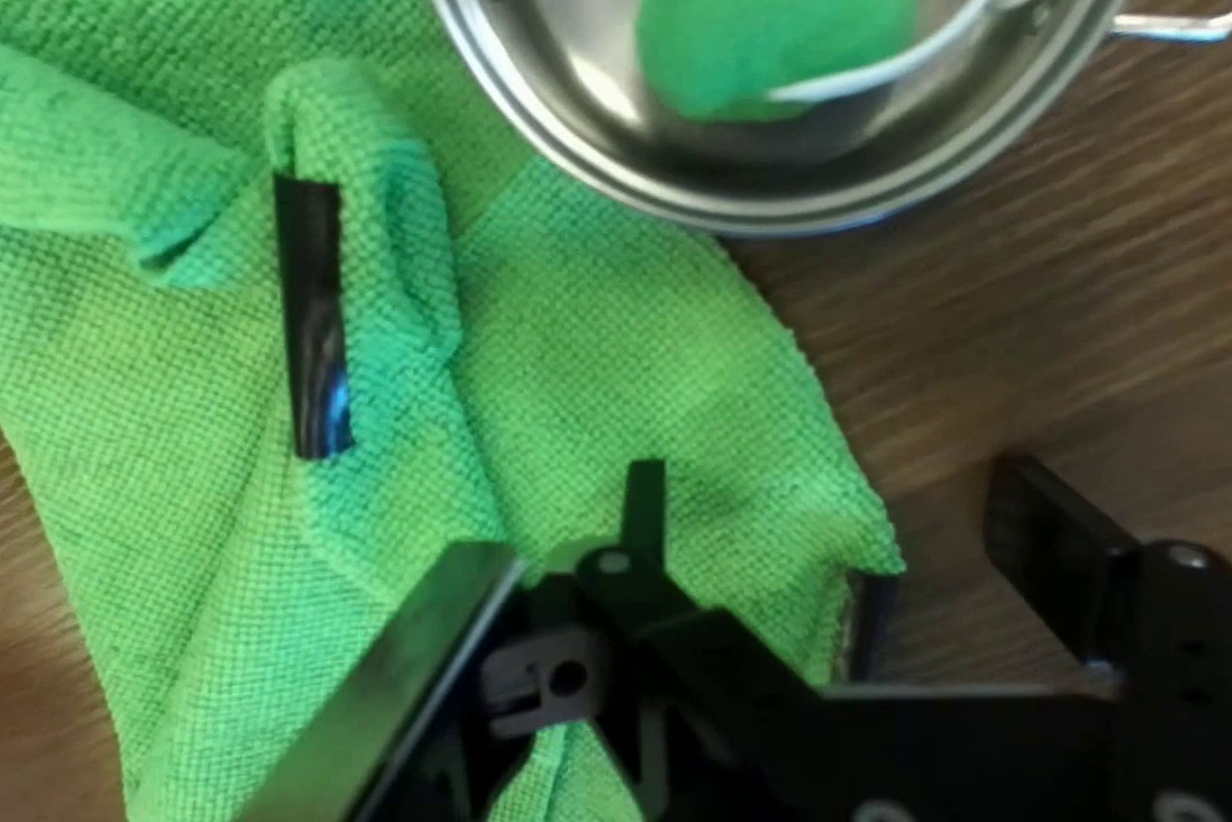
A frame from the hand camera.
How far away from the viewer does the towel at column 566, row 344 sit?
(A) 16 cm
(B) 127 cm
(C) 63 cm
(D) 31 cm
A
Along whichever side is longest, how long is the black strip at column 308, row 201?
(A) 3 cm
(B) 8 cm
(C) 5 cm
C
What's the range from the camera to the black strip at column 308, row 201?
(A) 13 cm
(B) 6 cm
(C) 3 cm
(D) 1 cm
A
